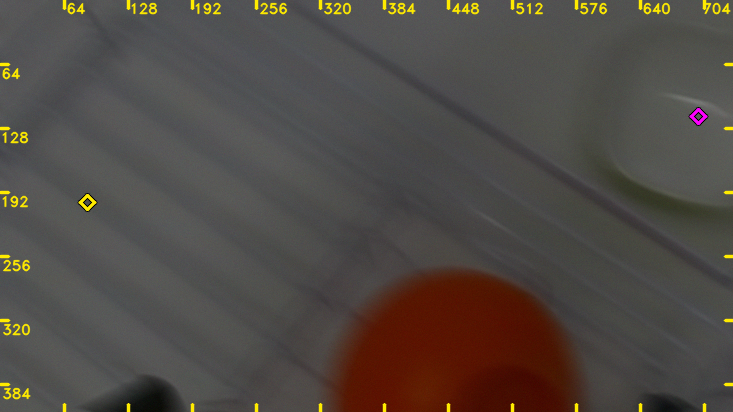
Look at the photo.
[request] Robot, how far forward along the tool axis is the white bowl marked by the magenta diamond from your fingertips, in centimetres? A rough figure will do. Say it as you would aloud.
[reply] Thirty centimetres
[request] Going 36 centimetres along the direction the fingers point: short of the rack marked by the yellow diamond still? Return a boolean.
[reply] False
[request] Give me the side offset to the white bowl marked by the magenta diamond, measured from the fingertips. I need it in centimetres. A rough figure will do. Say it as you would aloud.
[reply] Fifteen centimetres to the right
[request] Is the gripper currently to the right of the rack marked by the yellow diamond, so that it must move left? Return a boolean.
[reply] True
